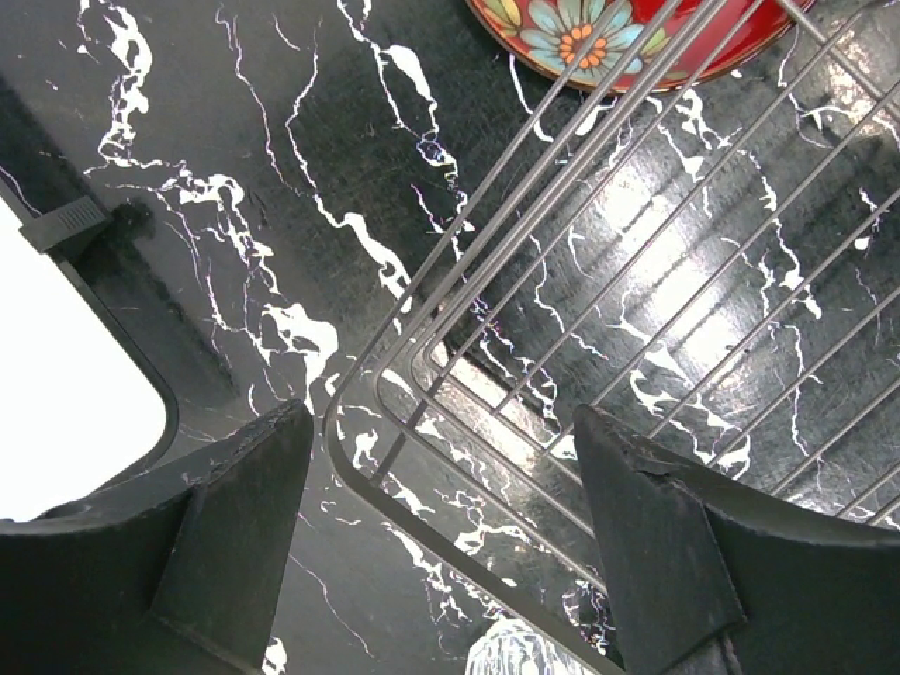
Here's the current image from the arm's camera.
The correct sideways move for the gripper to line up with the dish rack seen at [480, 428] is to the right.
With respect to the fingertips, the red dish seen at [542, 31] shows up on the right side of the frame.
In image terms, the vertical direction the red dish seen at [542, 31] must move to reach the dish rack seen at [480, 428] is down.
